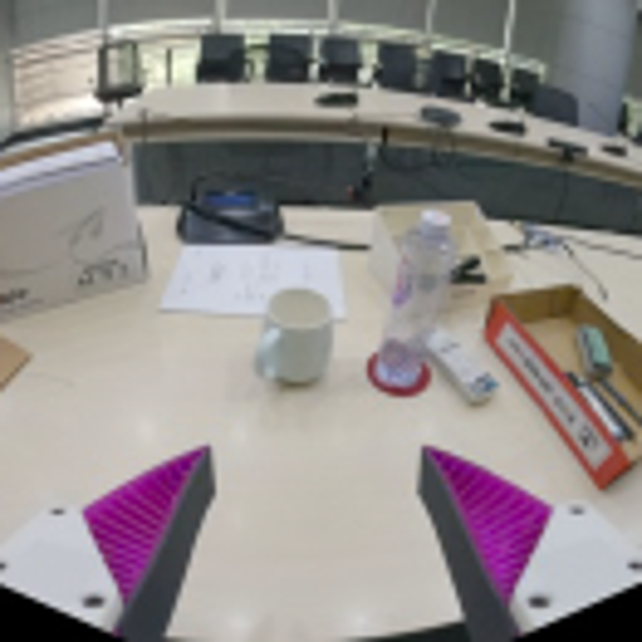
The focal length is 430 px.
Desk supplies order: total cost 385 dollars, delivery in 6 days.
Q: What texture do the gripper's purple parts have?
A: They have a ribbed texture of parallel ridges.
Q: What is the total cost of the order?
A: The total cost is 385 dollars.
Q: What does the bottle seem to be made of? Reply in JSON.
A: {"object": "bottle", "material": "plastic"}
Q: Is the pale table at (115, 433) more remote from the camera than the spot at (232, 213)?
A: no
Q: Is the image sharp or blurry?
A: Somewhat blurry, low resolution
